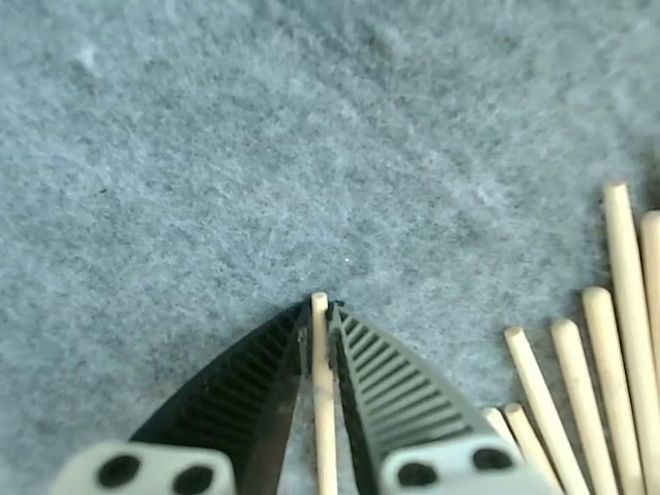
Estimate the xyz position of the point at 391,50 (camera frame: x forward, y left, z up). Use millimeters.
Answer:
(88, -11, 37)

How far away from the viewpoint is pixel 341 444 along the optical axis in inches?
5.37

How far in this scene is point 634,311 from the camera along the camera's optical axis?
0.357ft

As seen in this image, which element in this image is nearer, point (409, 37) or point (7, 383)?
point (409, 37)

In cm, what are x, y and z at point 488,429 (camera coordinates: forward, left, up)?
(8.1, -2.7, -3.1)

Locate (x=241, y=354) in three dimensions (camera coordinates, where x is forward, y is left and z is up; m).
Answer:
(0.104, 0.020, -0.023)

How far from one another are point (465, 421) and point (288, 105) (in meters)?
0.068

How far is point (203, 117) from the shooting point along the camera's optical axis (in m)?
0.095

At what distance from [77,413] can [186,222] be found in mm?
67

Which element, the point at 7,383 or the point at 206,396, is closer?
the point at 206,396

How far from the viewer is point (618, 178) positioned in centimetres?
9.9

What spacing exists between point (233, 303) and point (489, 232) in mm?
63

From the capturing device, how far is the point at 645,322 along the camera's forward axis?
0.110 metres

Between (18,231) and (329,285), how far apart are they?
0.241ft

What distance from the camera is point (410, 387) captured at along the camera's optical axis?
9.1cm

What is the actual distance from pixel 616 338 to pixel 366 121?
3.16 inches

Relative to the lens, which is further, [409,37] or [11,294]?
[11,294]

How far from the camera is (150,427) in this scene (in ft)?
0.275

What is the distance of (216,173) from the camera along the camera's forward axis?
102mm

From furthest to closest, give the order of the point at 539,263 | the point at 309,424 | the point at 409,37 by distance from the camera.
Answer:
the point at 309,424 → the point at 539,263 → the point at 409,37

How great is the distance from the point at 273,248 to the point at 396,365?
3.8 cm

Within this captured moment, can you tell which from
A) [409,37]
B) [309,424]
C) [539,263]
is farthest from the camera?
[309,424]

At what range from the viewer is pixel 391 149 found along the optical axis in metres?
0.096
